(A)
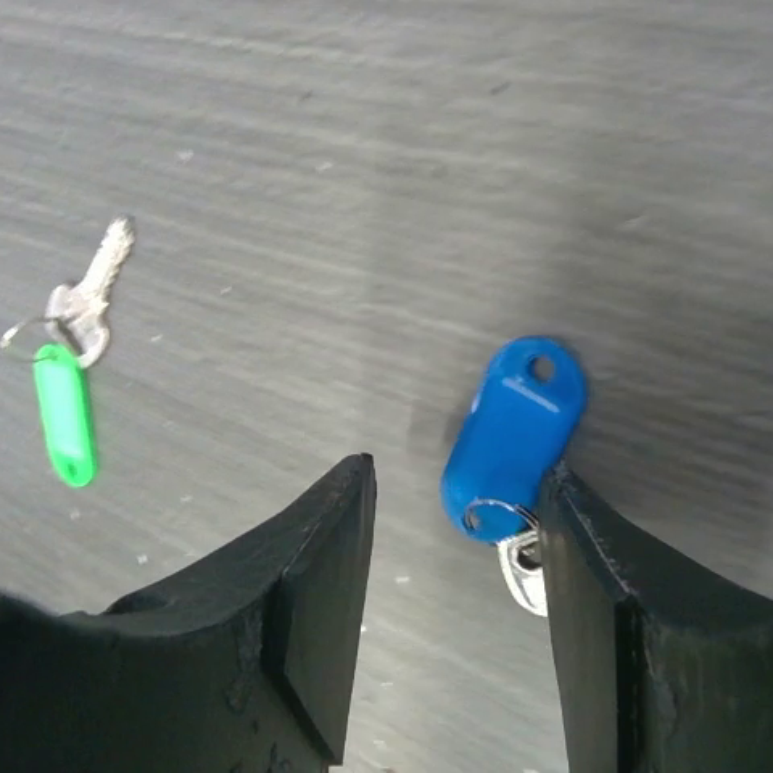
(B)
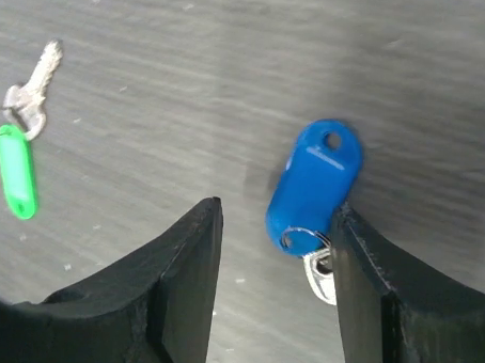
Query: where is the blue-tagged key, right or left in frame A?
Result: right
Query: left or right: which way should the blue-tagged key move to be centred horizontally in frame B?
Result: left
